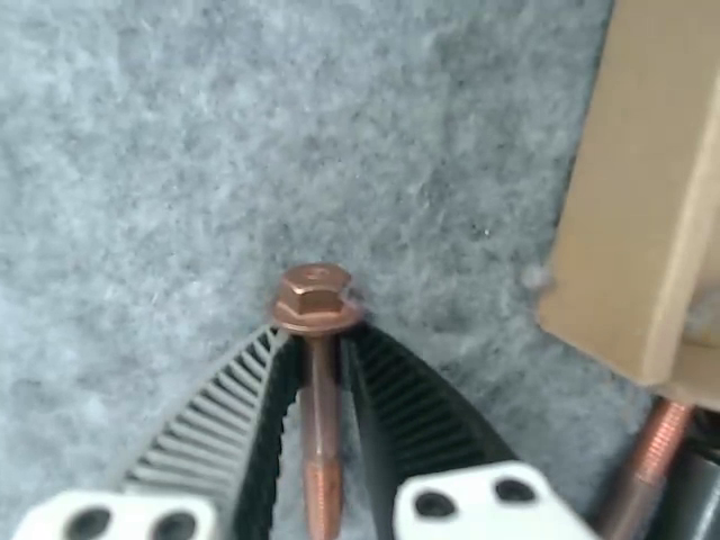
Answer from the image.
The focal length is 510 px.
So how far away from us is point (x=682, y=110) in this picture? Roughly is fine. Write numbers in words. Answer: three inches
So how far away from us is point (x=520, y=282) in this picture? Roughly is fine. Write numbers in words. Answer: five inches
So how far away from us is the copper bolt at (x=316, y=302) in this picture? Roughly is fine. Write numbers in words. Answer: four inches
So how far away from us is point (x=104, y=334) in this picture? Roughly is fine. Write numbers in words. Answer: five inches
